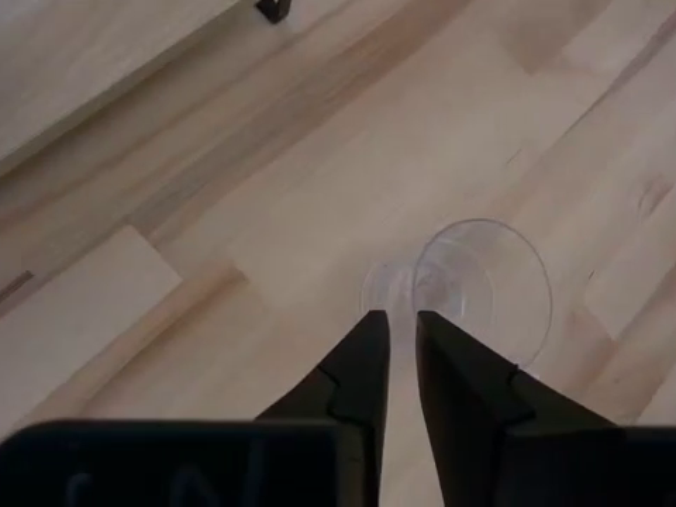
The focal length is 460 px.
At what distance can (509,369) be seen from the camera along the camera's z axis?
7.2 cm

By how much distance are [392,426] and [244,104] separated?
21.0 centimetres

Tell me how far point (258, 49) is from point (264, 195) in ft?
0.292

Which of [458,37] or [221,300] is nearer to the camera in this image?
[221,300]

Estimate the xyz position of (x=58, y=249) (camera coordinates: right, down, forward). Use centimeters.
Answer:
(-14.3, -0.2, 24.1)

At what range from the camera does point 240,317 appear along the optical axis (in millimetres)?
258

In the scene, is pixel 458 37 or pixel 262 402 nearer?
pixel 262 402

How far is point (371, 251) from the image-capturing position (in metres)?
0.280

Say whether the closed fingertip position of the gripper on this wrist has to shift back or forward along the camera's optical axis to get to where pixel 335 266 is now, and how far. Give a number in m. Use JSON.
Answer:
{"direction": "forward", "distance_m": 0.165}

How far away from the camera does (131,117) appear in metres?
0.256

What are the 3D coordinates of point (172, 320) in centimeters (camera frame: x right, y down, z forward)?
(-8.9, 3.6, 25.0)

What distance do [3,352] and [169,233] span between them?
0.318 ft

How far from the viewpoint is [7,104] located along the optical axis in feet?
0.663

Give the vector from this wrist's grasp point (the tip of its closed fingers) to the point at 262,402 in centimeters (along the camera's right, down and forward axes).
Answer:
(-5.8, 6.3, 14.7)

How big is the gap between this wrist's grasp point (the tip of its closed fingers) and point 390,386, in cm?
17.7

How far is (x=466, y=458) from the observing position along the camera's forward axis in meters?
0.069

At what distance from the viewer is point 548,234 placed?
312 mm

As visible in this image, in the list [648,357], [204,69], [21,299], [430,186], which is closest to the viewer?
[21,299]

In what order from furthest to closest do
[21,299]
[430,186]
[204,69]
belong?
1. [430,186]
2. [204,69]
3. [21,299]

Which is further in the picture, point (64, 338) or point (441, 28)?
point (441, 28)

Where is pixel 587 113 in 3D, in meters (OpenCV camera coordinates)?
(0.189, -0.106, 0.333)

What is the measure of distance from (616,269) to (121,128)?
339 mm

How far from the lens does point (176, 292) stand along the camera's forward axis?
0.252 m

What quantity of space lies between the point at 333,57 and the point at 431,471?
26.5 cm

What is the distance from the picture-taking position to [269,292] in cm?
26.3

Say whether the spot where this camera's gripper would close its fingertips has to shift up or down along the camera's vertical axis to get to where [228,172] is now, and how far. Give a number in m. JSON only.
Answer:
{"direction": "up", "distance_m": 0.067}

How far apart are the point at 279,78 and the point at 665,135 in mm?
306
